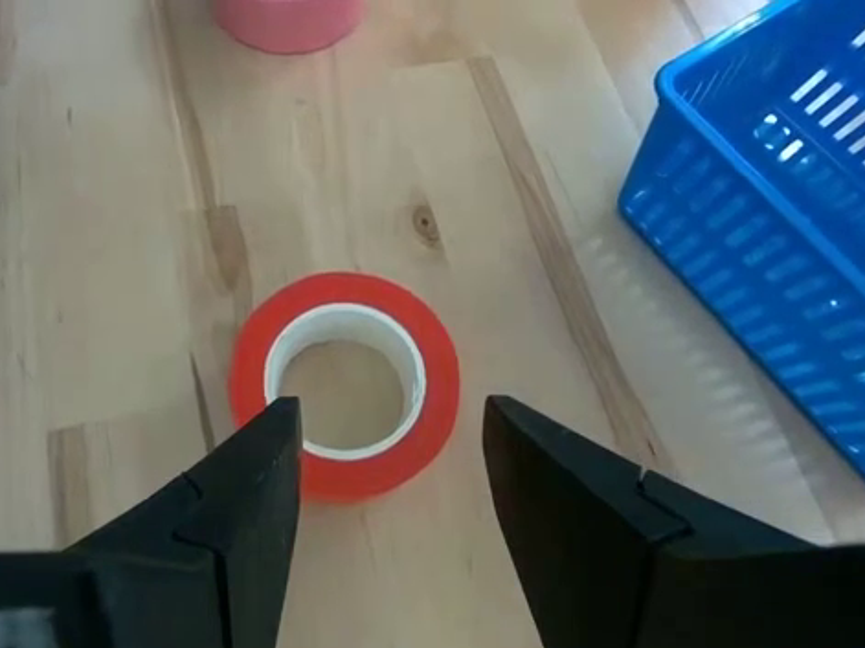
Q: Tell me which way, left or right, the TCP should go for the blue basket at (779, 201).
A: Right, I think.
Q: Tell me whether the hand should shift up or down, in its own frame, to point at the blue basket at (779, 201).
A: It's up in the gripper's frame.
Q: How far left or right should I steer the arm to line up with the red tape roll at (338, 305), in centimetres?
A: 1.3 centimetres left or so.
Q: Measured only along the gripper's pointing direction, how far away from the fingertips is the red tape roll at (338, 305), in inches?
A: It's 2.4 inches.
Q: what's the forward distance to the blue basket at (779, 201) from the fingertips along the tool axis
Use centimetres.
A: The blue basket at (779, 201): 5.6 centimetres.
